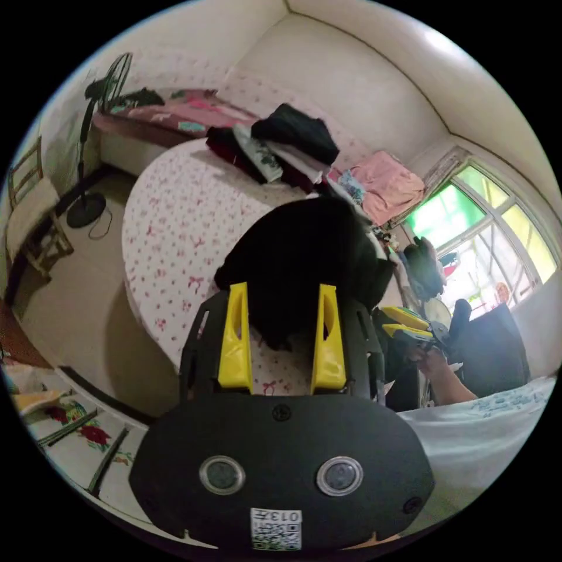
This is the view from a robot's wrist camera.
1. depth from camera for pixel <284, 185>
[inches]
25.5 in.
2. Give me the range from the camera to the round table at pixel <169, 234>. [inches]
10.7 in.
3. How far into the scene is pixel <371, 190>, counting from the camera (inches)?
71.8 in.
4. Next, the distance between pixel <216, 171> and the round table at pixel <169, 234>. [inches]
12.6 in.
5. Tell me the distance from the camera to pixel <270, 353>. [inches]
11.2 in.
6. I'd like the distance from the camera to pixel <360, 169>. [inches]
81.9 in.
7. Please tell me the depth of pixel <384, 162> as seen from the camera. [inches]
69.4 in.
8. Give the depth of pixel <252, 165> relative to the camera. [inches]
18.5 in.
